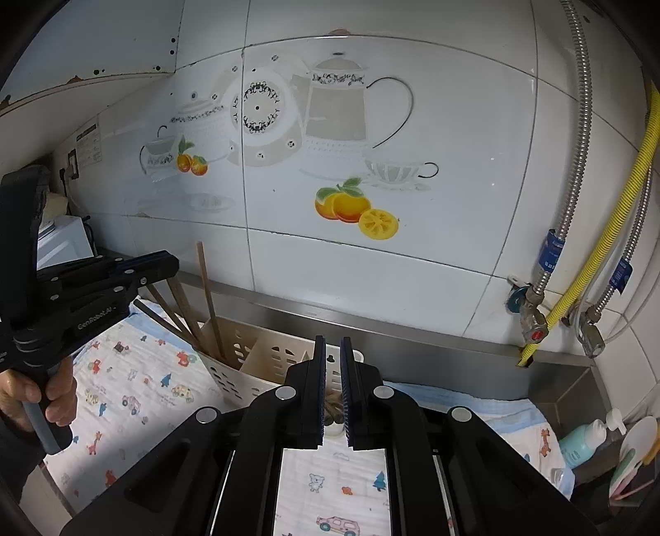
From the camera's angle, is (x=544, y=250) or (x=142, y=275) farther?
(x=544, y=250)

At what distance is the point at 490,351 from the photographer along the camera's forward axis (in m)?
0.311

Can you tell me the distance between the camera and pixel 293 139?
253mm

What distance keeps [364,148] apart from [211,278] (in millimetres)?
335

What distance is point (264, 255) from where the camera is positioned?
355 mm

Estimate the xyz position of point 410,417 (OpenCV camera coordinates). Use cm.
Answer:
(2.4, 4.0, 6.3)

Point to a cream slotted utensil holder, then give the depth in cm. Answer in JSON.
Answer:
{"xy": [256, 359], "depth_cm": 30.6}

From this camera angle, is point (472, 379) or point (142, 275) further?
point (472, 379)

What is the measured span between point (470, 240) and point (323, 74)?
0.809 feet

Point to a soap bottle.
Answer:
(586, 441)

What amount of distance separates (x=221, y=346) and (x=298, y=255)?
16.1 cm

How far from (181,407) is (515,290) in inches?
20.42

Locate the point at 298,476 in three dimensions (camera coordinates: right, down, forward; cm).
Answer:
(-4.1, 25.9, 26.1)

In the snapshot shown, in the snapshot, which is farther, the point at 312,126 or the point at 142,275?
the point at 312,126

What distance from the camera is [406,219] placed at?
0.887 feet

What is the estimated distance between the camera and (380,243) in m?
0.296

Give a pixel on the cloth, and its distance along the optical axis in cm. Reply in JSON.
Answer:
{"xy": [136, 396], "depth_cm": 31.3}

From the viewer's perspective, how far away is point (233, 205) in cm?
32.2

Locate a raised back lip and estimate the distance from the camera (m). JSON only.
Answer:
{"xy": [412, 335], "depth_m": 0.338}

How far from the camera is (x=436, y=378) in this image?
0.360 metres

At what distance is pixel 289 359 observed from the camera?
0.314 meters
